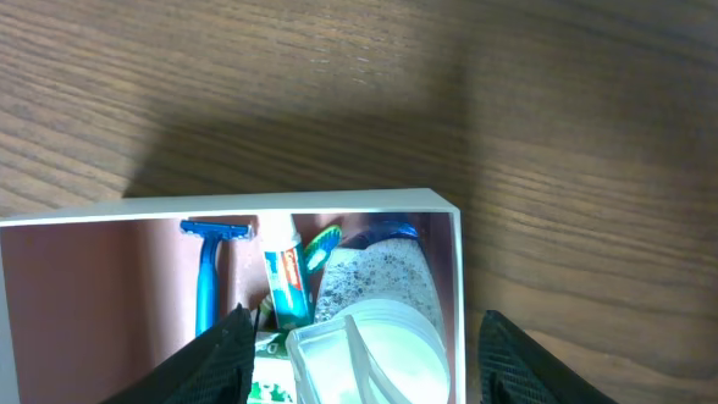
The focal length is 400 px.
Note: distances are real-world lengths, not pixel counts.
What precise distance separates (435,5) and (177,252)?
0.693ft

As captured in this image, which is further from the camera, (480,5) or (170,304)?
(170,304)

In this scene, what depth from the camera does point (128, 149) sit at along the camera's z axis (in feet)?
0.79

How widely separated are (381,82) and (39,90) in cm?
20.8

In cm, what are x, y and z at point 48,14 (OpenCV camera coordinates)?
(-18.5, -11.2, 23.5)

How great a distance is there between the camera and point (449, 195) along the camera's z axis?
233mm

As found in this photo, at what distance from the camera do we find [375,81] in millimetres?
228

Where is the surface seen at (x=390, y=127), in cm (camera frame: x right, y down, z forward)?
(1.8, -4.3, 23.1)

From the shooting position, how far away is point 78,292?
0.20 m

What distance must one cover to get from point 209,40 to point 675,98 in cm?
27.0

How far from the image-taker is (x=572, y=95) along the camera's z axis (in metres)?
0.22

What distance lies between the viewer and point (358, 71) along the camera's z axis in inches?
8.98

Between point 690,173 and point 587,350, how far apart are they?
0.12 meters

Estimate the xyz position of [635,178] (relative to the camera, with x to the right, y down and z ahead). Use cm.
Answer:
(16.0, -1.3, 22.5)

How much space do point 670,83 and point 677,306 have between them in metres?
0.13

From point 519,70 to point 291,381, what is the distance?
0.21 m

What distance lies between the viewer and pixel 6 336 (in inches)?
6.45

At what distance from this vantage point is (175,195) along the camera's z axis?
9.58 inches

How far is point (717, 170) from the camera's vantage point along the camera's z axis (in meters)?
0.22

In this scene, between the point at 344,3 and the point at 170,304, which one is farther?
the point at 170,304
